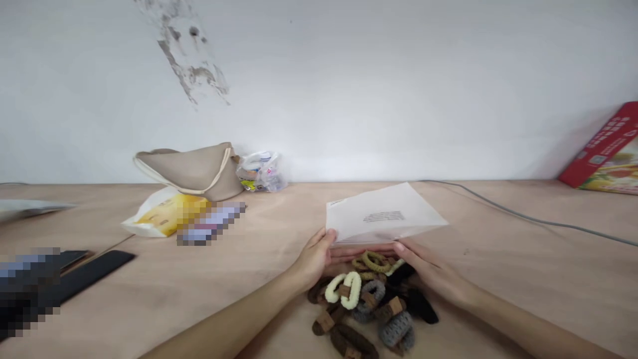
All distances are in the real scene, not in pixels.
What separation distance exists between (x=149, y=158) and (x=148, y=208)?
0.635 ft

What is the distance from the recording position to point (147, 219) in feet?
1.187

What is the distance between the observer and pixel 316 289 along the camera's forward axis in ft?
0.779

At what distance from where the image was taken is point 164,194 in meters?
0.420

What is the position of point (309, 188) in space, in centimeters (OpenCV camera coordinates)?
(-6.1, 4.1, 55.7)

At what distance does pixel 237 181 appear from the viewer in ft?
1.748

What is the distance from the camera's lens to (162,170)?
1.464 feet

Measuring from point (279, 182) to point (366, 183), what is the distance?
0.300m

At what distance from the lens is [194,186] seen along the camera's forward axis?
1.531 ft

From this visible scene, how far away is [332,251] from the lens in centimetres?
27.8

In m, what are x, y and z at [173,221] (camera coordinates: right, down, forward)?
(-0.378, 0.138, 0.388)

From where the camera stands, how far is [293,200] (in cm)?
48.9

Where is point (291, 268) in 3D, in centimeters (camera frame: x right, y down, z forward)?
(-4.9, 16.6, 22.0)

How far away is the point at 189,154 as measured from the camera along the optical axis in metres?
0.459
